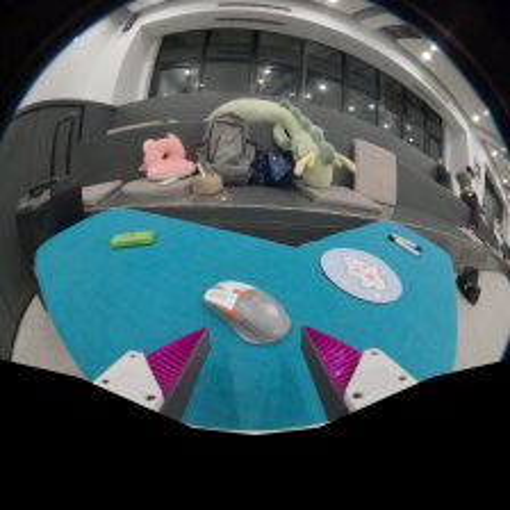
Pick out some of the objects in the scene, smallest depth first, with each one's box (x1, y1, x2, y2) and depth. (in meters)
gray computer mouse: [203, 280, 291, 344], 0.233 m
round blue coaster: [321, 248, 403, 303], 0.370 m
green rectangular box: [109, 230, 155, 248], 0.406 m
gray seat cushion: [82, 180, 123, 207], 0.734 m
gray seat cushion: [123, 178, 191, 198], 0.815 m
beige pouch: [191, 173, 223, 196], 0.857 m
green dragon plush toy: [205, 98, 357, 189], 0.927 m
gray backpack: [196, 114, 257, 184], 0.986 m
gray seat cushion: [294, 180, 382, 214], 0.998 m
pink plush pillow: [139, 134, 196, 180], 1.015 m
dark blue bag: [250, 150, 294, 187], 1.059 m
gray seat cushion: [353, 139, 396, 205], 1.239 m

